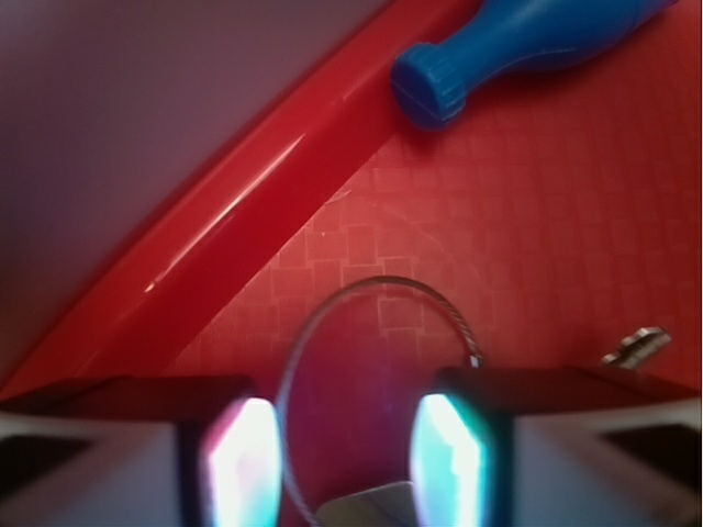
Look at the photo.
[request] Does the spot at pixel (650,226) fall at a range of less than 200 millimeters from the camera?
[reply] Yes
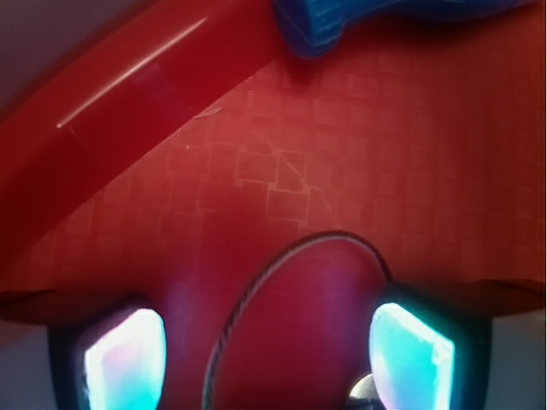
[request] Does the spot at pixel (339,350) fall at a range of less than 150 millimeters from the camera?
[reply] Yes
